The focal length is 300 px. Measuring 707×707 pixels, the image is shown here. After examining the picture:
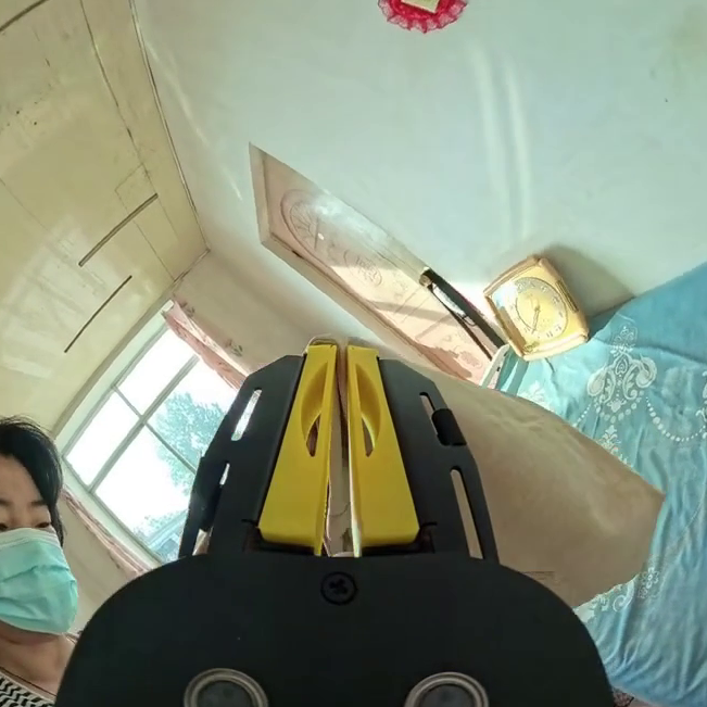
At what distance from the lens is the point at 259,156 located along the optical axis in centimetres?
139.0

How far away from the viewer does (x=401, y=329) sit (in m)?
2.032

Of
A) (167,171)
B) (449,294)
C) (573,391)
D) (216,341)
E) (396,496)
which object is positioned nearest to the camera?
(396,496)

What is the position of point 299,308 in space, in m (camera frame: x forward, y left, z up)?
(2.763, 0.502, 0.412)

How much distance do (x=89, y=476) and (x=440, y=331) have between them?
13.665 ft

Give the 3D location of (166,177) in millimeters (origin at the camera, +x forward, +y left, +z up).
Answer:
(1884, 1457, 1388)

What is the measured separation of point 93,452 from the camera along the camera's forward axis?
2.754 metres

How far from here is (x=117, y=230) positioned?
183.6 cm

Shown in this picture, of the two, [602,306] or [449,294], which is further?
[449,294]

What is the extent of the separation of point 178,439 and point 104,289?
1.770 m

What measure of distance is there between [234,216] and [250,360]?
1410 mm

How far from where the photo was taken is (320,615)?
40mm

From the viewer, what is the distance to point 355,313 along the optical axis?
212.3 centimetres

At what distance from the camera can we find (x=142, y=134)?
1411 mm

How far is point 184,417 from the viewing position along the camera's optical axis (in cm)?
302.9

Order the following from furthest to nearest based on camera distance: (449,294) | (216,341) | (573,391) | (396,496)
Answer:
(216,341) → (449,294) → (573,391) → (396,496)

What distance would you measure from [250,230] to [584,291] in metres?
2.120

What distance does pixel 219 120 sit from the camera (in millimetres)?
1233

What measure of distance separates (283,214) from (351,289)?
0.666m

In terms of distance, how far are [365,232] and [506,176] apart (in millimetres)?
834

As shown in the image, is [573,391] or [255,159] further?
[255,159]

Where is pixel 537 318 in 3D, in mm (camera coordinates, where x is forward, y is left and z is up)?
(941, -634, 119)

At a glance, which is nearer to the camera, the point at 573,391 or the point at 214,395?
the point at 573,391
